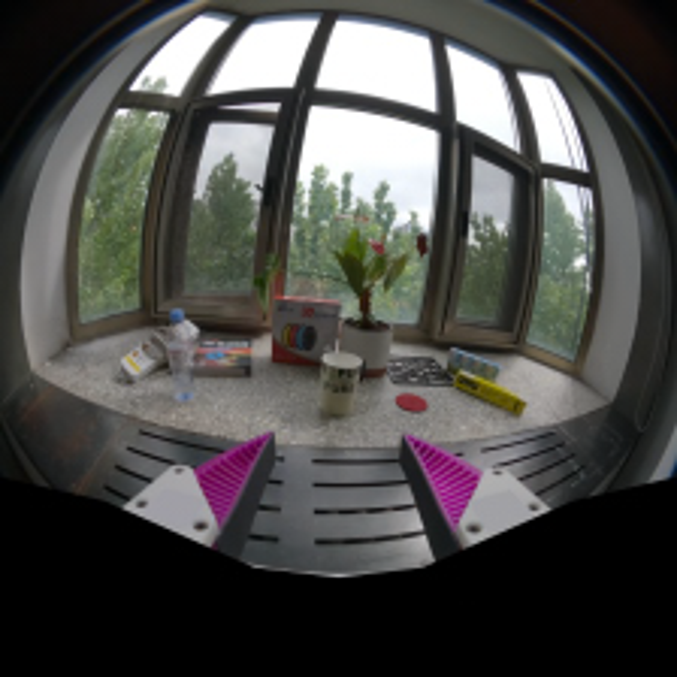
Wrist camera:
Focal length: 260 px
The surface at (237, 243) and the cup at (340, 382): which of them is farther from the lens? Answer in a sentence. -> Seen from the camera, of the surface at (237, 243) and the cup at (340, 382) the further one is the surface at (237, 243).
Find the real distance, not the image one, between the surface at (237, 243) and the cup at (340, 382). Answer in a sentence. -> The Euclidean distance from the surface at (237, 243) to the cup at (340, 382) measures 80.8 centimeters.
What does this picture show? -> A gripper with two magenta-ribbed fingers faces a speckled windowsill holding a potted plant, a plastic bottle, boxes and other small items, with trees outside the windows.
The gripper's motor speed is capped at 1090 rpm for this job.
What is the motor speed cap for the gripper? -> 1090 rpm
Measure the tabletop at (303, 409) to the surface at (300, 137), straight line. Reply in plain English. -> Straight-line distance, the tabletop at (303, 409) to the surface at (300, 137): 108.8 centimeters.
